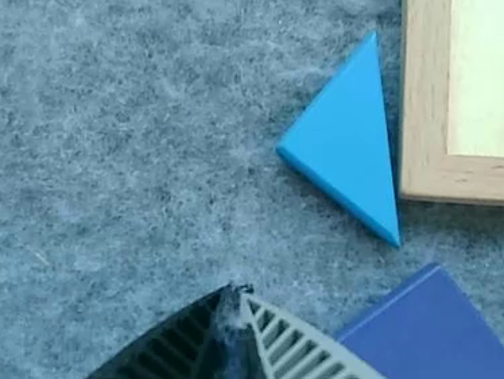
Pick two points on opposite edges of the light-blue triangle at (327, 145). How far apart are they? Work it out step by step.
Physical size: about 2.3 cm
Edges: (278, 150), (389, 139)
Apparent size = sqrt((389 - 278)^2 + (150 - 139)^2) = 112 px
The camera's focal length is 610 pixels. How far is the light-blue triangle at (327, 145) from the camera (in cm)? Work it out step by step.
Depth = focal length * physical size / apparent size = 610 * 2.3 / 112 = 12.5 cm
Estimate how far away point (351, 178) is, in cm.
12.6
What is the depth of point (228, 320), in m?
0.119
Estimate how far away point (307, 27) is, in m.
0.140
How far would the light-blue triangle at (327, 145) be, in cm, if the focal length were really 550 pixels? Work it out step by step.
Depth = focal length * physical size / apparent size = 550 * 2.3 / 112 = 11.3 cm
